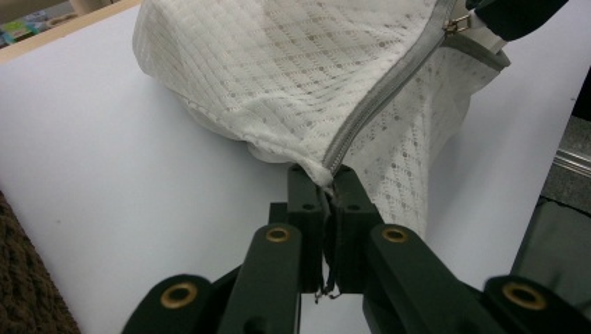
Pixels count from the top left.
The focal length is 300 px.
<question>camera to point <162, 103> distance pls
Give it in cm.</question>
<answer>Around 27.8 cm.</answer>
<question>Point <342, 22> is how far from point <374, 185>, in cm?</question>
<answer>Close to 6.4 cm.</answer>
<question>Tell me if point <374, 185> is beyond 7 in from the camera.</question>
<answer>No</answer>
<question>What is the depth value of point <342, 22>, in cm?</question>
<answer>Looks like 11.7 cm.</answer>
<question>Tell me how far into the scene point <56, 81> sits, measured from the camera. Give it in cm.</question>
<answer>It's 30.5 cm away.</answer>
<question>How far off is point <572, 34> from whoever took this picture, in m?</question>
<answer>Roughly 0.335 m.</answer>
